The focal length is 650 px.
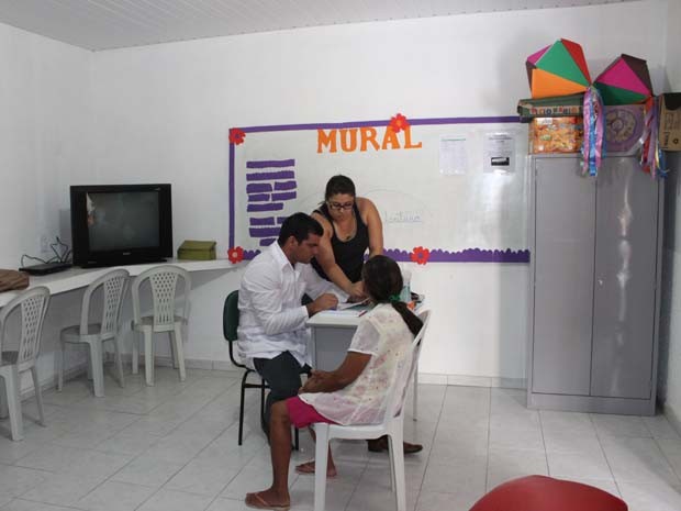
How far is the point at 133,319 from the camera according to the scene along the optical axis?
16.5 ft

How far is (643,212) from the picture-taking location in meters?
3.92

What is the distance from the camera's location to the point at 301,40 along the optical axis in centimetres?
479

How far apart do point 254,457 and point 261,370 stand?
1.69 feet

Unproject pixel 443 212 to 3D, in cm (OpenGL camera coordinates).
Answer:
(73, 31, -463)

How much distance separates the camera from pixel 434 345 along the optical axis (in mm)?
4734

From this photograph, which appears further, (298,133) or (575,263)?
(298,133)

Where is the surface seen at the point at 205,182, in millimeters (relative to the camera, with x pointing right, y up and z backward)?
(-1066, 575, -5145)

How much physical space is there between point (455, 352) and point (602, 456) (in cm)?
143

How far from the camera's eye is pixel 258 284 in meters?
3.22

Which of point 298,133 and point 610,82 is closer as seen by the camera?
point 610,82

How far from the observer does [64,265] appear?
4.55 metres

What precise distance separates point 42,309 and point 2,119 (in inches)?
57.1

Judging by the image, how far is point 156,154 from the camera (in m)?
5.23

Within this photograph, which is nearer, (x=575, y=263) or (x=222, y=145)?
(x=575, y=263)

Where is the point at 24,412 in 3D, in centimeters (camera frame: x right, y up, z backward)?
(-205, -102, -421)

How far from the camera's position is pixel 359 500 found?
300 centimetres

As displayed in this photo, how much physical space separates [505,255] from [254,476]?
233 centimetres

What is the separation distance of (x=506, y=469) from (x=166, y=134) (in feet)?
11.8

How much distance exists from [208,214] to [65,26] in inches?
65.5

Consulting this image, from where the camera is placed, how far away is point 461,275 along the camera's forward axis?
4.64m
